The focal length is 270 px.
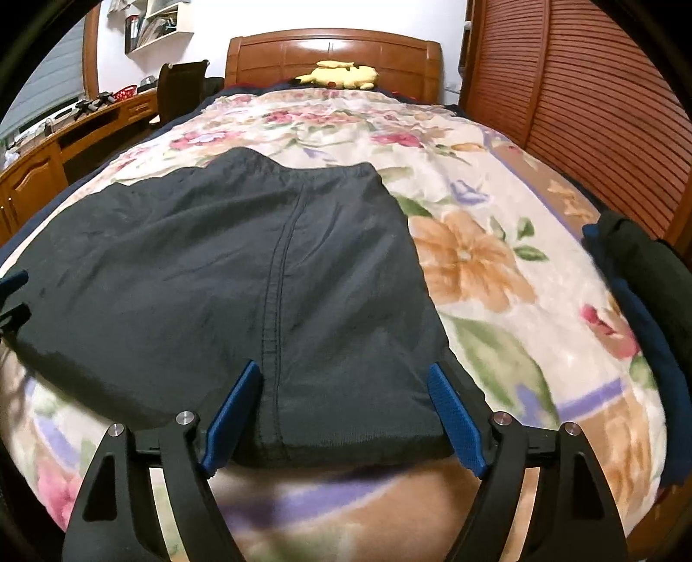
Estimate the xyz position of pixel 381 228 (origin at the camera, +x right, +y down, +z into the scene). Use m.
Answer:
(0.027, -0.050, 0.193)

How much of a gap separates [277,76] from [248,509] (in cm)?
184.4

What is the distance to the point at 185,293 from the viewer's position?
145mm

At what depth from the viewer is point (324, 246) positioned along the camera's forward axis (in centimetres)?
17.5

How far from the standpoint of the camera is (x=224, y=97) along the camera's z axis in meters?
1.092

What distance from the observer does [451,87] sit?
1.263 meters

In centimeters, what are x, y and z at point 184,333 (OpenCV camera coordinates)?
(-8.6, 1.9, 12.9)

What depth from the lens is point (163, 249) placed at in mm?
169

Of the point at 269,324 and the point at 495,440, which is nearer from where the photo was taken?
the point at 495,440

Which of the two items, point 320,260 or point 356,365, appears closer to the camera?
point 356,365

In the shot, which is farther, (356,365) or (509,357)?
(509,357)

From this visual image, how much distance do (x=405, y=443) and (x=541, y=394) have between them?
0.363 ft

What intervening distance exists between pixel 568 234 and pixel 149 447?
1.473 ft

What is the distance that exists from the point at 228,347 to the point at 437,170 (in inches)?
15.75

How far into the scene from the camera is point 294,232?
0.190 metres

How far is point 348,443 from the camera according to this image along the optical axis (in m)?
0.097

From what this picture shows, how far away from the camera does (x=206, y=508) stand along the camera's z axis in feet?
0.136
